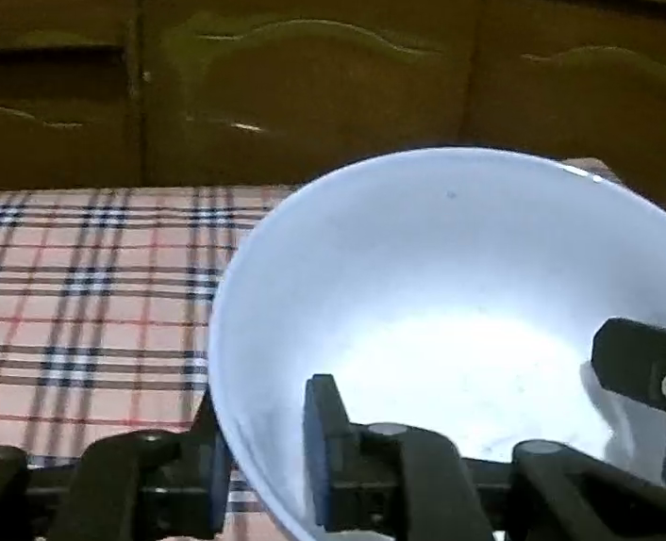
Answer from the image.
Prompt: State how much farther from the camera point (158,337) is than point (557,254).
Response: Point (158,337) is 309 millimeters farther back.

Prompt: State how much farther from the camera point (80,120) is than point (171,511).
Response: Point (80,120) is 665 millimeters farther back.

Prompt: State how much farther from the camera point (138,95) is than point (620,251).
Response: Point (138,95) is 578 millimeters farther back.

